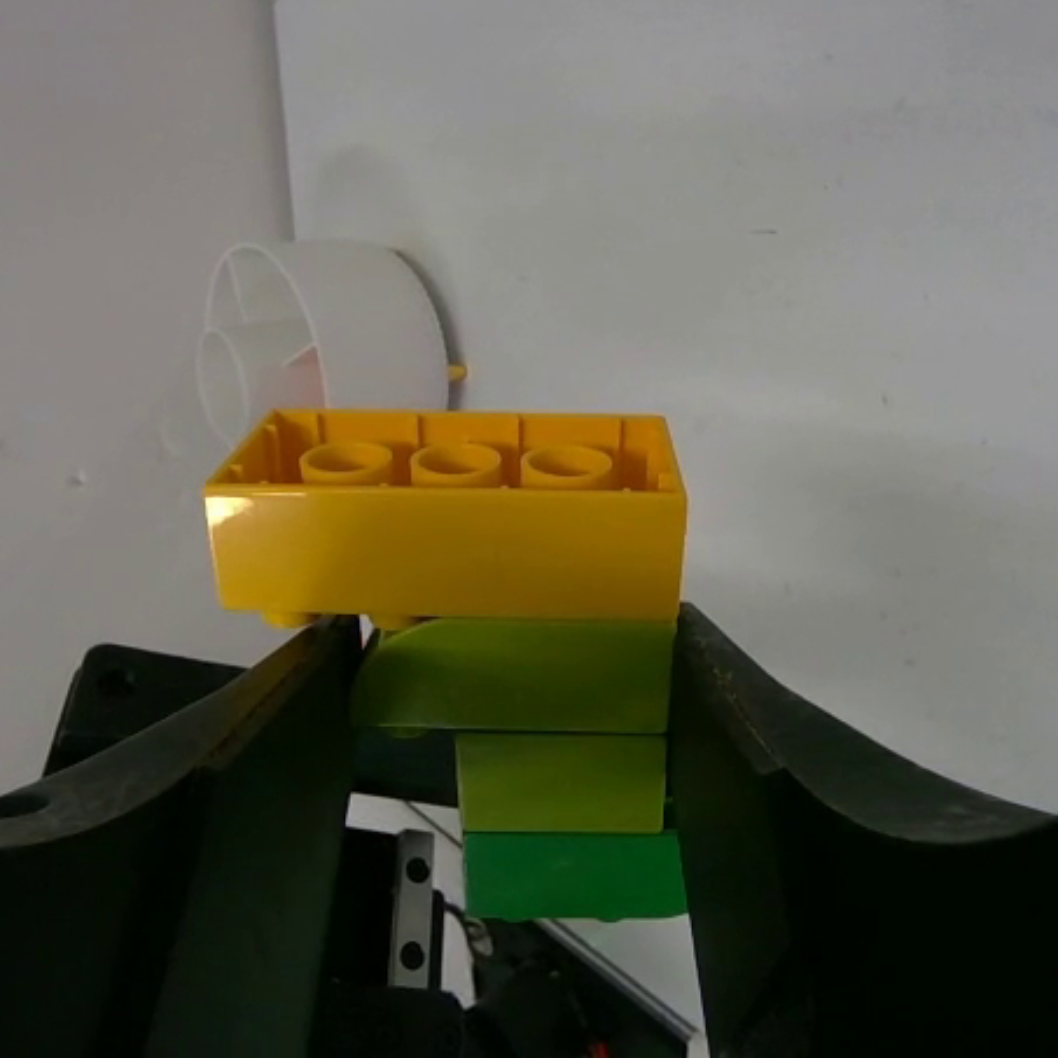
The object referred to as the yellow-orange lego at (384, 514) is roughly 0.062 meters long.
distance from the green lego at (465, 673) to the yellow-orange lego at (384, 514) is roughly 0.027 meters
